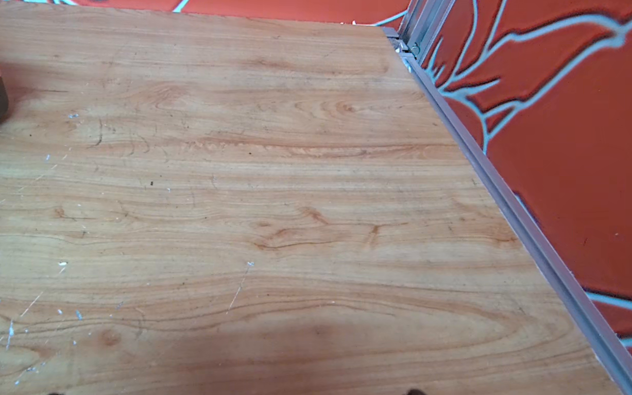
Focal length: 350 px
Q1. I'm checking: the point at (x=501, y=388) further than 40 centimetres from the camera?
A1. No.

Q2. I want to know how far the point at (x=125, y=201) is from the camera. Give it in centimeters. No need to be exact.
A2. 20 centimetres from the camera.

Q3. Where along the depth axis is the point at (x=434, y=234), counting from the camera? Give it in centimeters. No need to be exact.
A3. Its depth is about 26 centimetres.

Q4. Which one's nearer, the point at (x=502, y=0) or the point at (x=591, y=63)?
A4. The point at (x=591, y=63) is closer.

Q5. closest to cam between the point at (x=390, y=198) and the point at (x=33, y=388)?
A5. Closer: the point at (x=33, y=388)

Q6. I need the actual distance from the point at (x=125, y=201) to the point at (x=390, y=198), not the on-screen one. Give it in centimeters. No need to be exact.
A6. Roughly 18 centimetres in a straight line.

